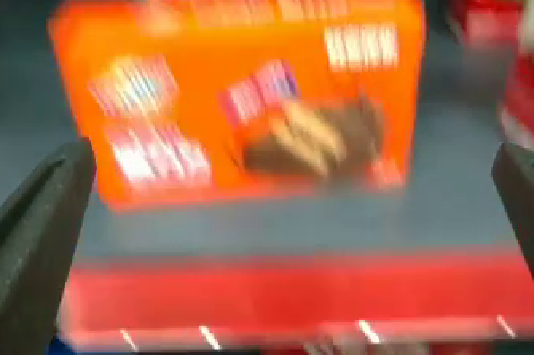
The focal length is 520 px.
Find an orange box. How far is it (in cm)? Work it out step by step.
Location: (239, 91)
Edge pixels: (71, 104), (416, 78)
Apparent size = sqrt((416 - 71)**2 + (104 - 78)**2) = 346 px
Physical size ~ 17.6 cm
Distance = focal length * physical size / apparent size = 520 * 17.6 / 346 = 26.5 cm
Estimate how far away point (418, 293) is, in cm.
26.5
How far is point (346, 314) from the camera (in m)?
0.27
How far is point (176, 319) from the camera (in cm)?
27.3
